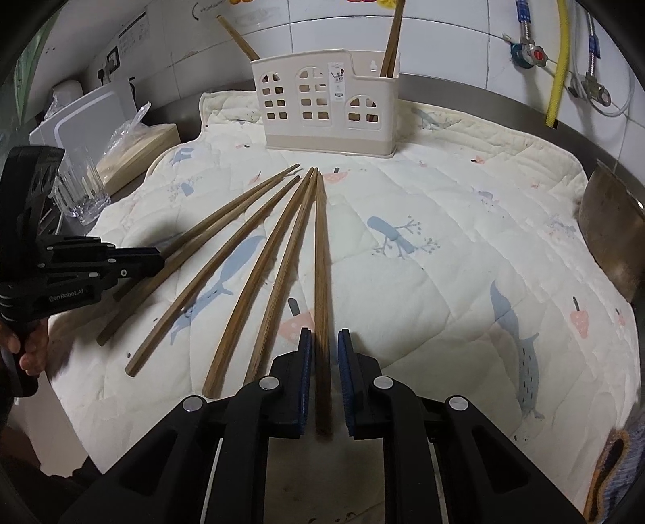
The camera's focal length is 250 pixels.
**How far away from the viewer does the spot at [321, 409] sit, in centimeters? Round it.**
around 10 centimeters

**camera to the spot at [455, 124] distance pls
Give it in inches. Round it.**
around 11 inches

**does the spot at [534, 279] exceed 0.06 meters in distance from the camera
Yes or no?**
yes

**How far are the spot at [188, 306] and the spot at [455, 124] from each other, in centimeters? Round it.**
around 41 centimeters

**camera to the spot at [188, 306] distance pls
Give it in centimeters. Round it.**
around 15 centimeters

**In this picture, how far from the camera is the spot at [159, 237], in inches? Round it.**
around 8 inches

